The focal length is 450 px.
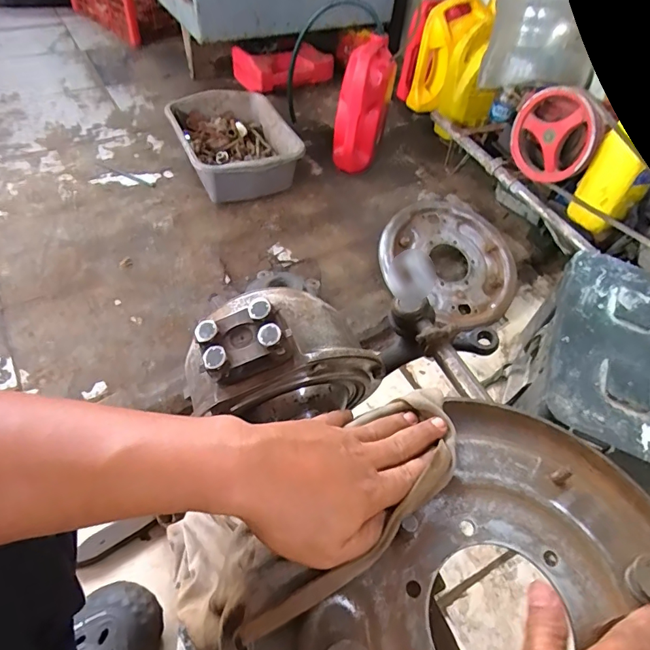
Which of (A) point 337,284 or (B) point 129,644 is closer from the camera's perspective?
(B) point 129,644

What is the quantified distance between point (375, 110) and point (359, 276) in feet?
1.29

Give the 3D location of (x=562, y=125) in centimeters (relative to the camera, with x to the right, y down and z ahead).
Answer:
(45.2, -38.0, 85.9)

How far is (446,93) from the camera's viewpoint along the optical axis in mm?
1149

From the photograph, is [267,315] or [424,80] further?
[424,80]

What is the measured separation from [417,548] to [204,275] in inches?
27.81

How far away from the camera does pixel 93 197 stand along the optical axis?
101.1 centimetres

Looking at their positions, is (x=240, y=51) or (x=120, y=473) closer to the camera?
(x=120, y=473)

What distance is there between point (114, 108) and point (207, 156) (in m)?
0.38

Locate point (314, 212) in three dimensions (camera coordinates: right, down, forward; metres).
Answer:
(-0.025, -0.259, 1.045)

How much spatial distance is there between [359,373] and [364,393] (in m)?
0.05

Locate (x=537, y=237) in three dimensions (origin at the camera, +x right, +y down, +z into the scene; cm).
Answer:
(47.9, -19.8, 101.7)

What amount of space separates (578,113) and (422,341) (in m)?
0.68

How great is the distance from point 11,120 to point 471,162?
1124 mm

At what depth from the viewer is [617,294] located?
0.67m

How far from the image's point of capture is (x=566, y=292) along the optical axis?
680 mm

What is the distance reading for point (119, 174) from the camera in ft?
3.46

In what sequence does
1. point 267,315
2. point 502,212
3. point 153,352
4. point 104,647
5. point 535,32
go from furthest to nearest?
point 502,212
point 535,32
point 153,352
point 104,647
point 267,315

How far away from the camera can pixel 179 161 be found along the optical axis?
111.8 centimetres

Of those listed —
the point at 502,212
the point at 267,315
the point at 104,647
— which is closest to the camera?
the point at 267,315

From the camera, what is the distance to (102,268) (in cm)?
88.9

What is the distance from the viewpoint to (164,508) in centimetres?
23.7

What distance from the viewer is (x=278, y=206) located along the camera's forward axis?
1.03m
